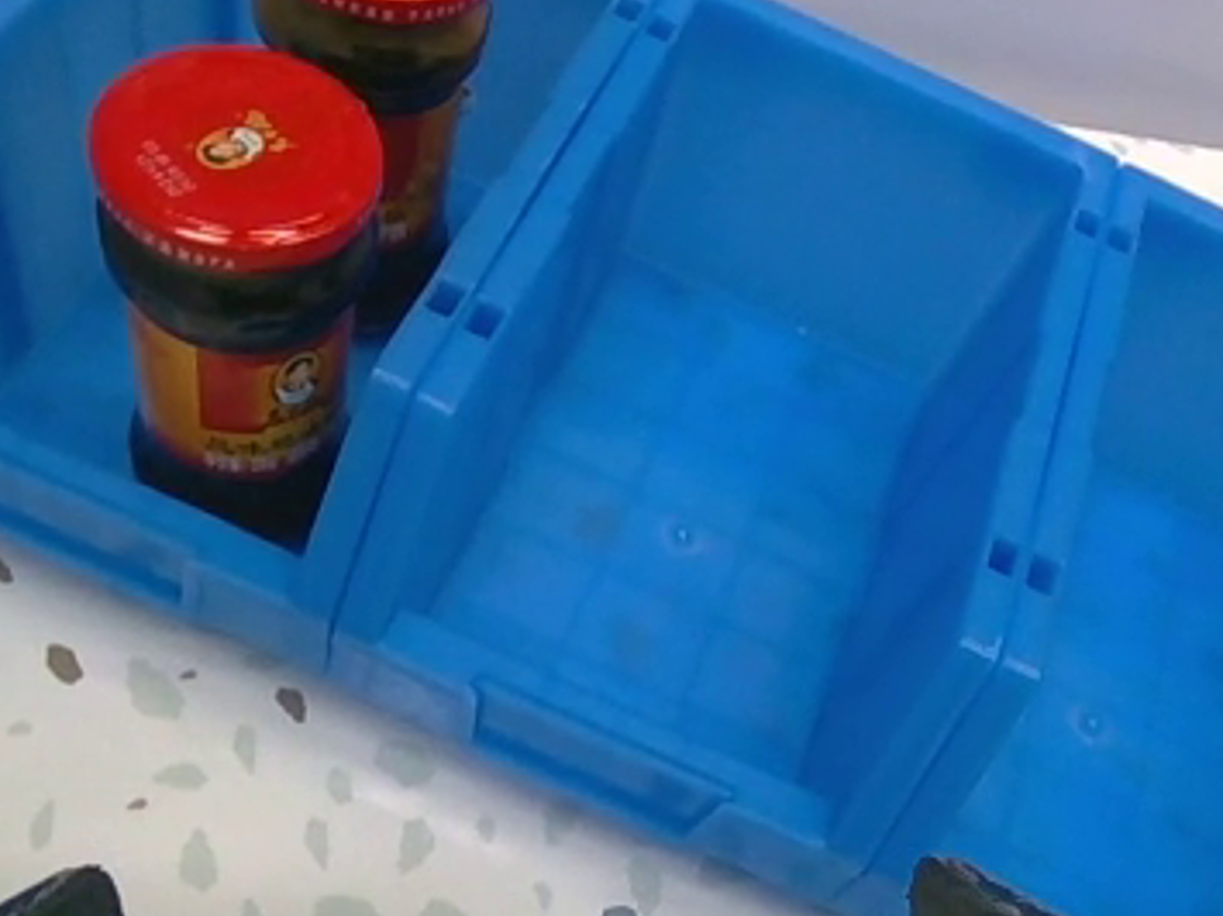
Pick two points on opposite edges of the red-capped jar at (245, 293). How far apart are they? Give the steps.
Real size ≈ 5.4 cm
Endpoints: (118, 285), (352, 301)
Size in pixels = √((352 - 118)² + (301 - 285)²) = 235 px
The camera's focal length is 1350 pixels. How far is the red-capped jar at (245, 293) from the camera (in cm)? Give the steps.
Depth = focal length × real size / size in pixels = 1350 × 5.4 / 235 = 31.0 cm
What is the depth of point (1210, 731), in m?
0.460
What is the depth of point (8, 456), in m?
0.348
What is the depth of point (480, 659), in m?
0.352
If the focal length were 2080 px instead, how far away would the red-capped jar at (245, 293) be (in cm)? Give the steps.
Depth = focal length × real size / size in pixels = 2080 × 5.4 / 235 = 47.8 cm
